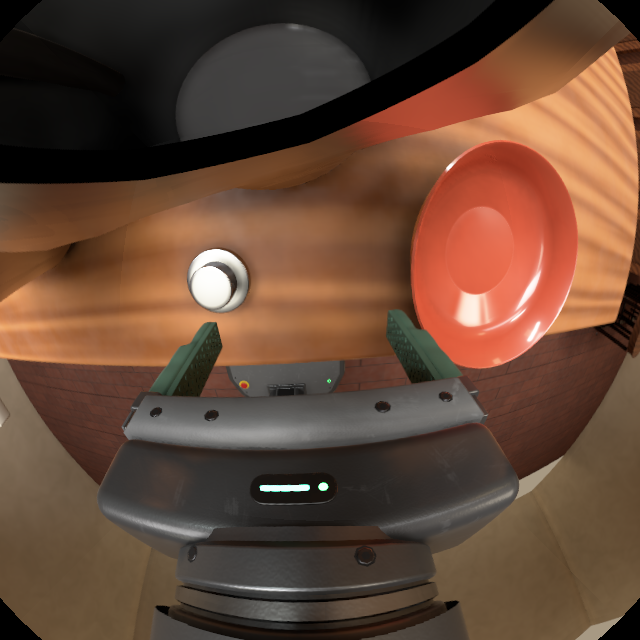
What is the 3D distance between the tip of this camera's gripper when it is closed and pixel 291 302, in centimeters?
5.9

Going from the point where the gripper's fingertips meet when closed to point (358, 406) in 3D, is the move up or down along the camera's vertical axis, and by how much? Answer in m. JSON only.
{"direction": "down", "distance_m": 0.019}

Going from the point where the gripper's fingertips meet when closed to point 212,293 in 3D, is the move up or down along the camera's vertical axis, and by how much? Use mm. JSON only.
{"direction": "up", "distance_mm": 26}

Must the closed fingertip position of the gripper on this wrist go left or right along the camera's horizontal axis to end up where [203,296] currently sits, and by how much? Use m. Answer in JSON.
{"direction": "left", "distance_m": 0.079}

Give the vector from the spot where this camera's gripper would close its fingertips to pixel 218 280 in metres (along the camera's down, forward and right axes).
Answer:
(-0.036, 0.017, -0.065)

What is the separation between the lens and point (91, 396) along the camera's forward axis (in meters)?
1.50

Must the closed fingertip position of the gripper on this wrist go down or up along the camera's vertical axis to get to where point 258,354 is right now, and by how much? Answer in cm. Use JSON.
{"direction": "down", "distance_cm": 2.7}

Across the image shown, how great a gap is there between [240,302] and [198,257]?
0.170 ft

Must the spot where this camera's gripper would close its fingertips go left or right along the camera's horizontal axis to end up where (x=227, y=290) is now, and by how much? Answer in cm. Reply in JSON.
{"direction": "left", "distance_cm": 5.9}

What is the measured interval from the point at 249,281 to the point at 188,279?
5.4 centimetres

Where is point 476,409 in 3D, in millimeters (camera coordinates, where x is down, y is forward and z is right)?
(27, 63, 47)

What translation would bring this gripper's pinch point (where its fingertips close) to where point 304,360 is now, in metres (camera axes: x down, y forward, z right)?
(0.033, 0.081, -0.004)

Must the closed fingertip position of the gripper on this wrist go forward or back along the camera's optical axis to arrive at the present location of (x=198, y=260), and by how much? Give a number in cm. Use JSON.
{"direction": "forward", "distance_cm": 2.4}

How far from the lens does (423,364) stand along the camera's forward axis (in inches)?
4.26

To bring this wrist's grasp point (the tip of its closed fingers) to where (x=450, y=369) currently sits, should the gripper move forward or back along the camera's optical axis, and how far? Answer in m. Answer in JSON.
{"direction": "back", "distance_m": 0.063}

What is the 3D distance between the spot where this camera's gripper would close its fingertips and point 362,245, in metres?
0.09

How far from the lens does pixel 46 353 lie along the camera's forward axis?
22.6 cm

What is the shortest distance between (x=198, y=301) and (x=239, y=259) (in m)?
0.05

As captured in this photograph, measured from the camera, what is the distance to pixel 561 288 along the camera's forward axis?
0.17m

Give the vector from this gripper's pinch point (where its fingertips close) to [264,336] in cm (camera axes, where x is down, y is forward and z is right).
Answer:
(0.9, 6.7, -4.0)
